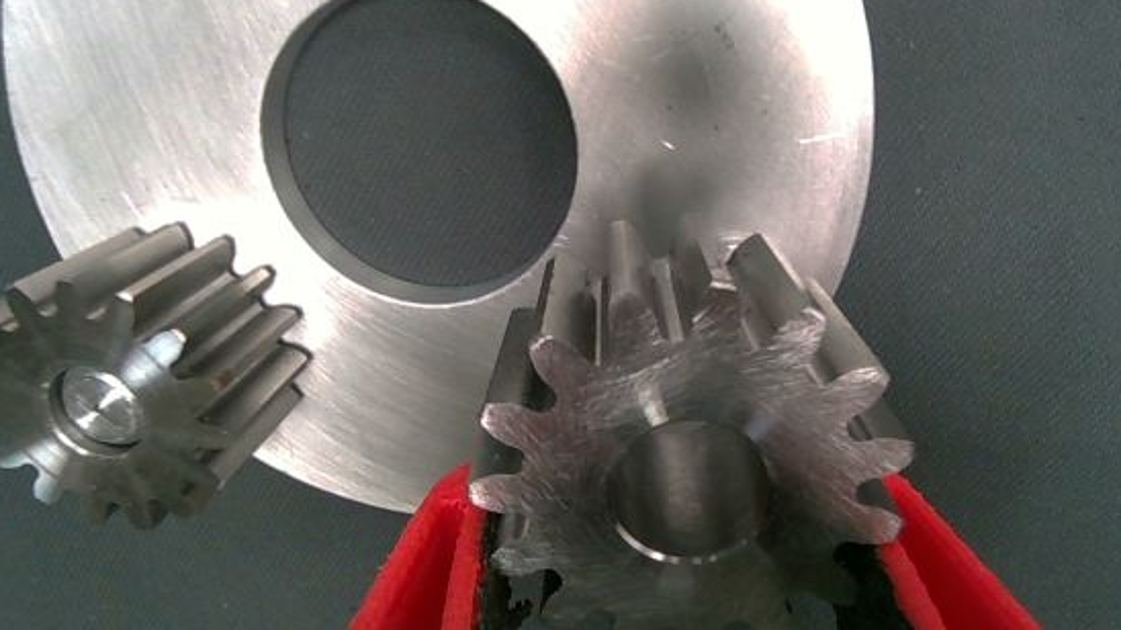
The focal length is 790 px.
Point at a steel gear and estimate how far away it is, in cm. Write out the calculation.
Pixel: (140, 367)
Opposite edges: (86, 252), (201, 505)
Size in the image = sqrt((201 - 86)^2 + (505 - 252)^2) = 278 px
Physical size ≈ 4.1 cm
Distance from the camera = focal length * physical size / size in the image = 790 * 4.1 / 278 = 11.7 cm
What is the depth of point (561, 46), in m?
0.116
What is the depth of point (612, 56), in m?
0.116
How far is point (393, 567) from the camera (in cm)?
7.3
